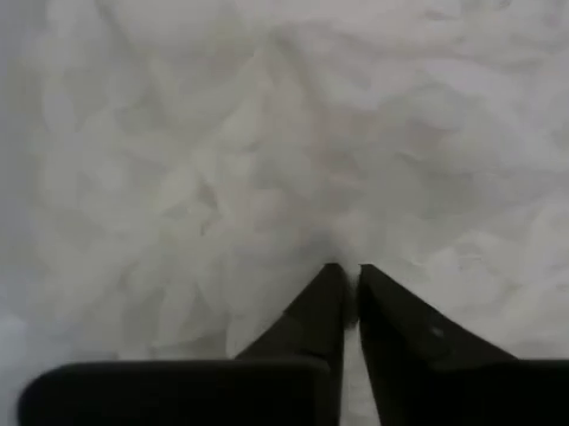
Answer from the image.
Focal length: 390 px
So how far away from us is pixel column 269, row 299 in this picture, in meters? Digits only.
0.117
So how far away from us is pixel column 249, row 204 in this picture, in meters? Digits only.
0.117
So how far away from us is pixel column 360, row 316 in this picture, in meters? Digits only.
0.093
